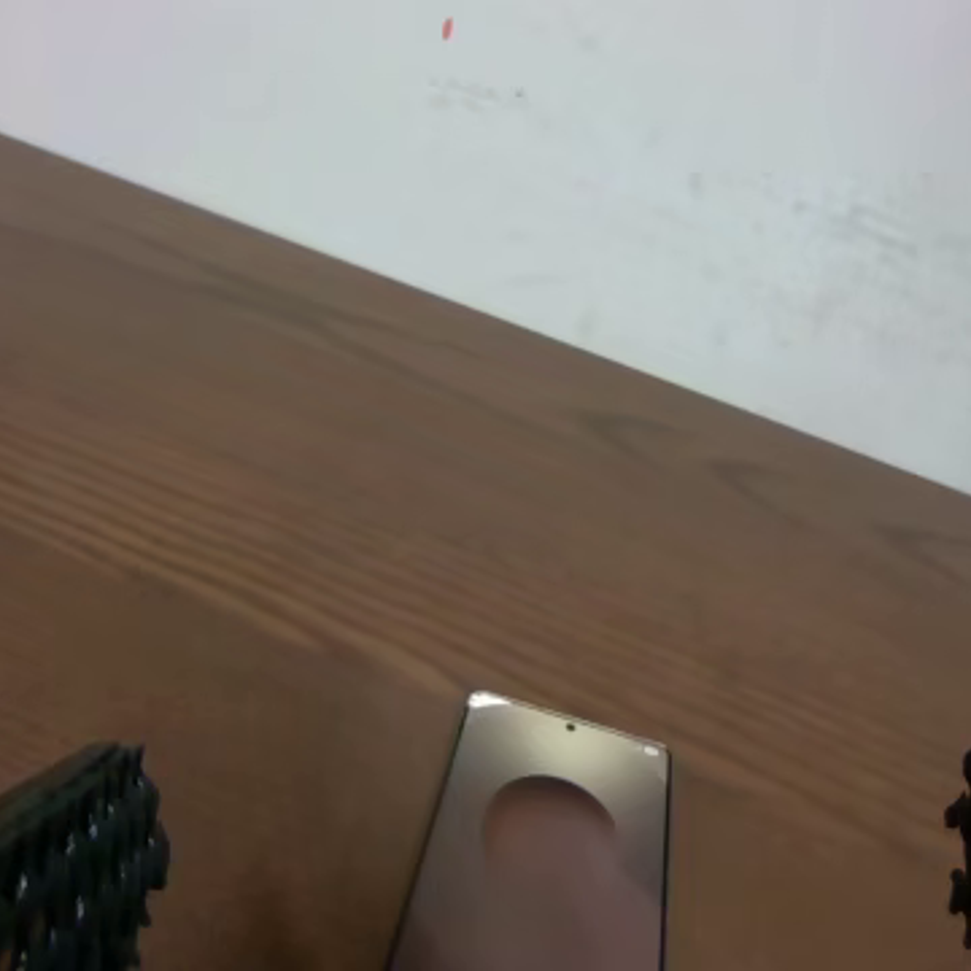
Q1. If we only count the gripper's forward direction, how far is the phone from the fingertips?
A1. Roughly 11.3 centimetres

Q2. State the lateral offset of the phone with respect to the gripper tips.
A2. Left by 1.2 centimetres

